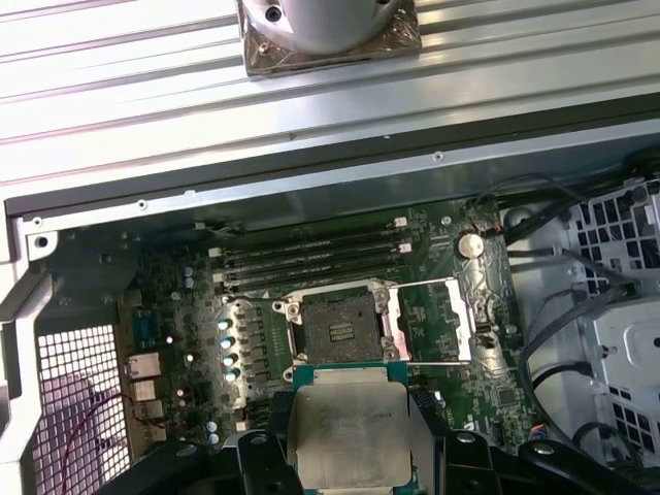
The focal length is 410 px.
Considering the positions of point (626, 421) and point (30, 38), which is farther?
point (30, 38)

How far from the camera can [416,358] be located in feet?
1.066

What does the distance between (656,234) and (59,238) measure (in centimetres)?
34.0

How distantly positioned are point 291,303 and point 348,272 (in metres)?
0.052

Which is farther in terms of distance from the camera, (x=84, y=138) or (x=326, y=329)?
(x=84, y=138)

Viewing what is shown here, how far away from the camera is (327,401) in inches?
6.13

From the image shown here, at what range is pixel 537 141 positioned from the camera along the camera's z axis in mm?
186

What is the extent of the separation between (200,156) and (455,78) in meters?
0.238

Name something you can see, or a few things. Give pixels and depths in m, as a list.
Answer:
- round silver coin battery (471,245): 0.327 m
- green circuit board (186,308): 0.332 m
- square silvery metal-frame cpu cover (437,319): 0.327 m

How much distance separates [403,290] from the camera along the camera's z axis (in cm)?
32.9

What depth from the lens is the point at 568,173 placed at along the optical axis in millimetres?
316

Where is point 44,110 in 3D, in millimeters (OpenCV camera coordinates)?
(-256, -128, 366)

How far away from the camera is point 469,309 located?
0.327 meters

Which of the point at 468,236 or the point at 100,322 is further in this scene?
the point at 468,236

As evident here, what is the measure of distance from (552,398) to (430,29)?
338 millimetres

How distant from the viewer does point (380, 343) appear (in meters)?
0.322

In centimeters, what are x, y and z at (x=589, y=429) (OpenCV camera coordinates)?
(19.8, 13.4, 30.6)

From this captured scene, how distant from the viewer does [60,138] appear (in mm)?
365
